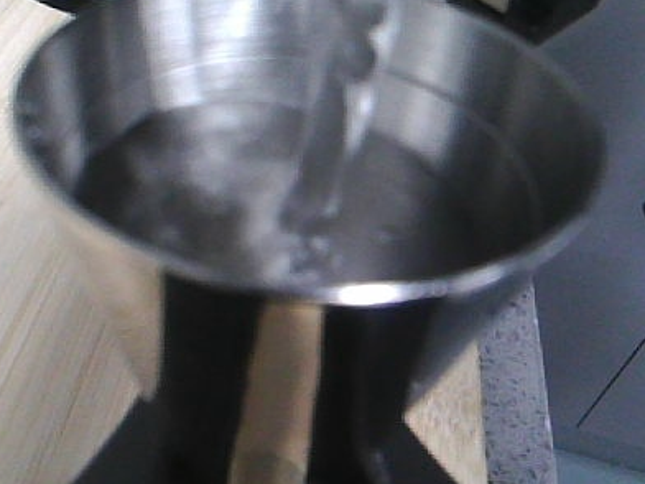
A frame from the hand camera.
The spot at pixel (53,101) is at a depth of seven centimetres.
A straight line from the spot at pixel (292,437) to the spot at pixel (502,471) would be eighteen centimetres long.
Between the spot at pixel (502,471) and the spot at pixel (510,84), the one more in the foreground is the spot at pixel (510,84).
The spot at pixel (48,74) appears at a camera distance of seven centimetres.
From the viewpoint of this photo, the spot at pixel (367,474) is eight centimetres away.
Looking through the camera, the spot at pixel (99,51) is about seven centimetres away.
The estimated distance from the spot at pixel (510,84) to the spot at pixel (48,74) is five centimetres.
